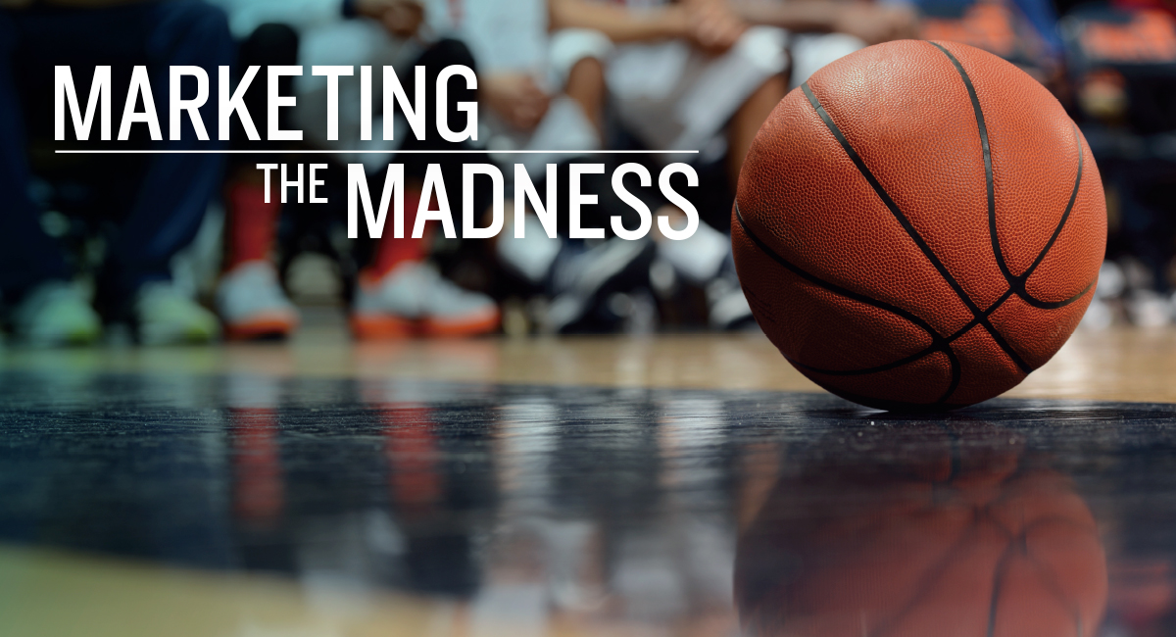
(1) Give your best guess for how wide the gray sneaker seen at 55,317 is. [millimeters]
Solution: About 126 mm
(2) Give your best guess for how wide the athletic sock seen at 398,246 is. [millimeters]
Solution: About 98 mm
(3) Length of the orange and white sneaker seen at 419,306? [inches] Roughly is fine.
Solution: About 12 in
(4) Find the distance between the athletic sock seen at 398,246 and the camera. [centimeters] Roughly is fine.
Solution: About 338 cm
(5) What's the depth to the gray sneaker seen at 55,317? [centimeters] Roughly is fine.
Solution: About 305 cm
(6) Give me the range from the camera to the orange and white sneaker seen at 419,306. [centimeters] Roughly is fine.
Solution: About 337 cm
